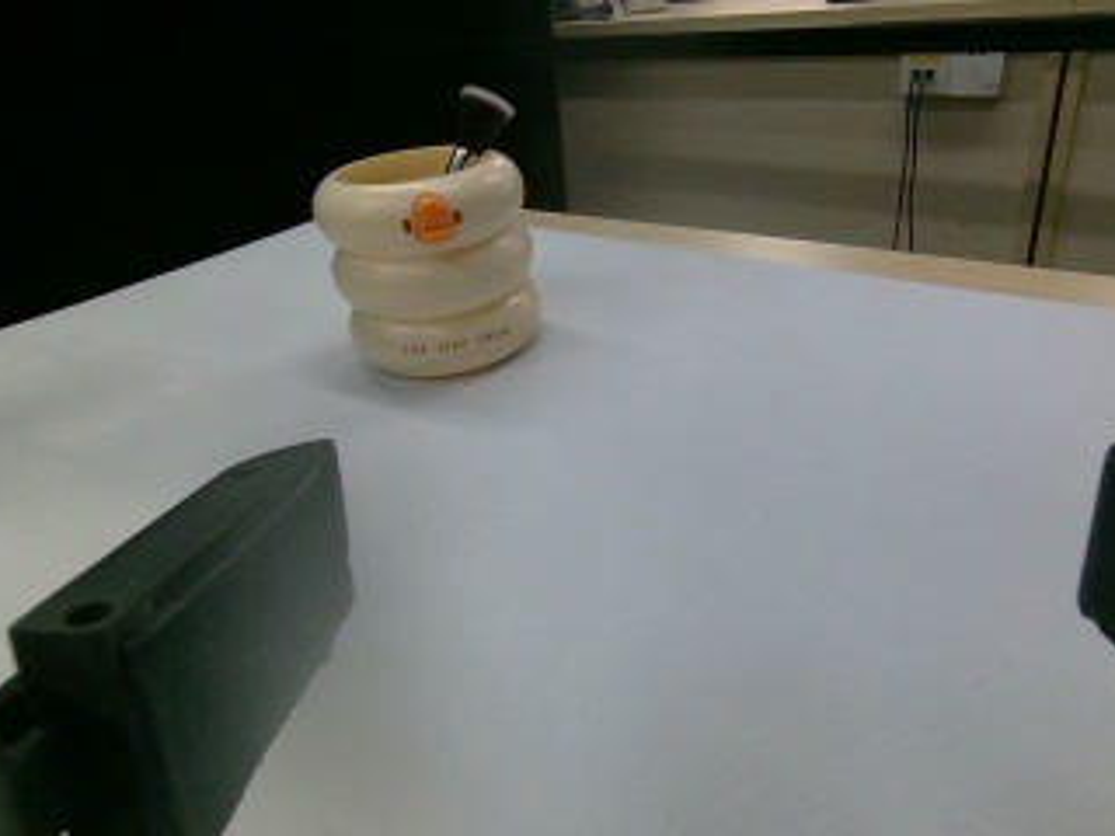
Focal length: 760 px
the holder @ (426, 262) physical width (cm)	9.9
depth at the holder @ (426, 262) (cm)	35.1
